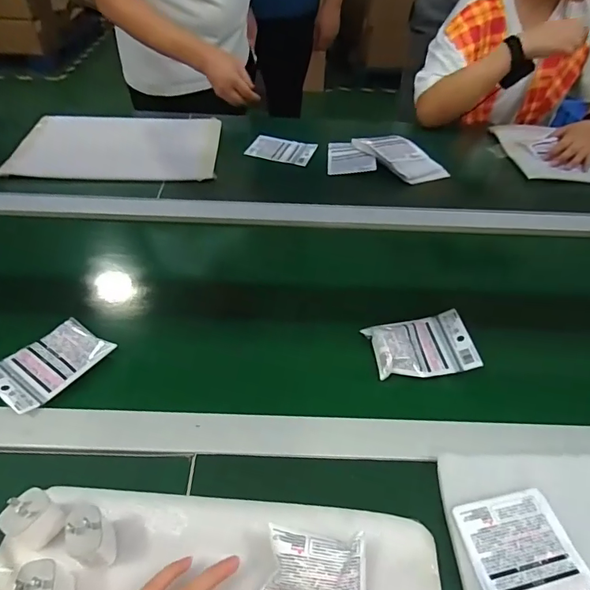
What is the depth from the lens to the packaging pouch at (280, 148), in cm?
97.3
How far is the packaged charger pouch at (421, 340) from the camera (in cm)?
58.8
